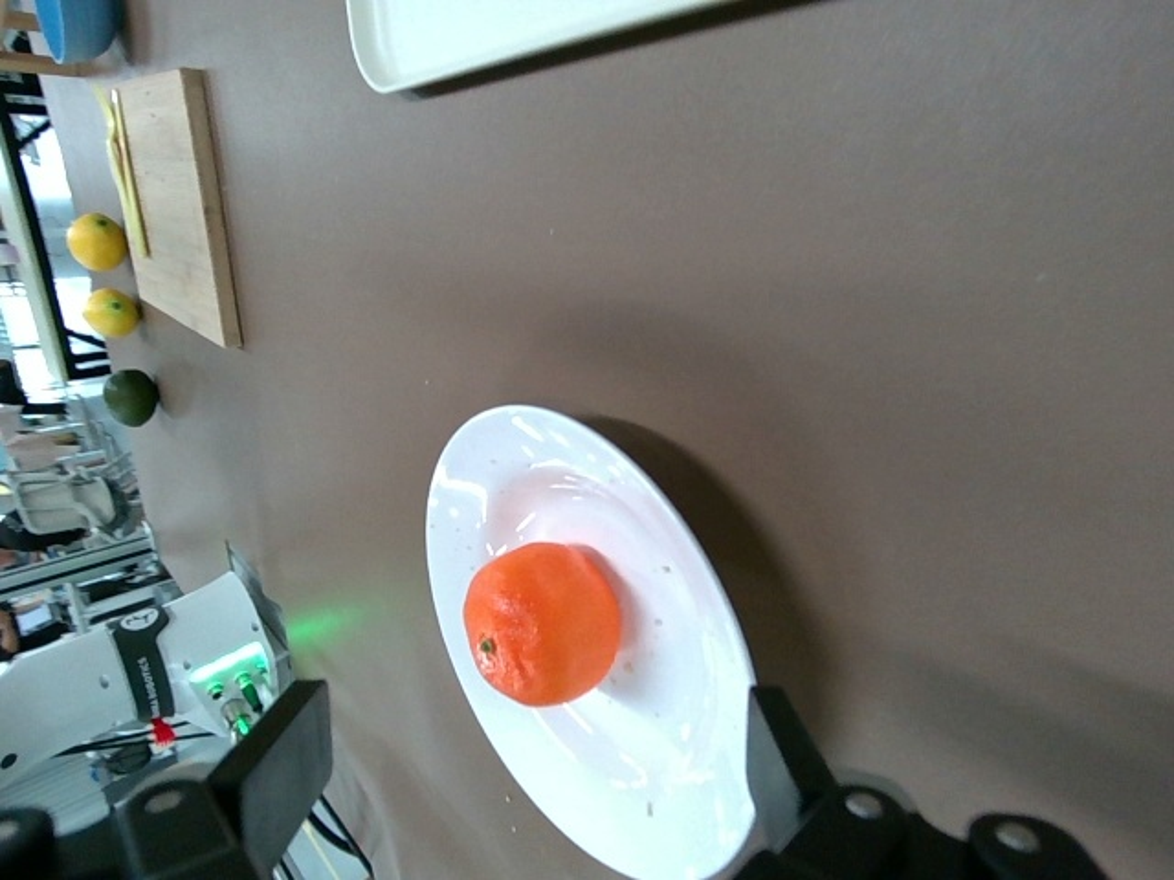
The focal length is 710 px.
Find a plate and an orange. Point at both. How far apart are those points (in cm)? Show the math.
Plate: pixel (633, 765), depth ≈ 34.2 cm
Orange: pixel (540, 605), depth ≈ 30.2 cm
Offset in the image plane ≈ 9.6 cm
Depth offset = 34.2 - 30.2 = 4.0 cm
Straight-line distance = √(offset in the image plane² + depth offset²) = √(9.6² + 4.0²) = 10.4 cm
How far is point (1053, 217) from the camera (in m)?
0.177
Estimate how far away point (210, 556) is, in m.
1.027
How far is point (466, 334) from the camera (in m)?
0.386
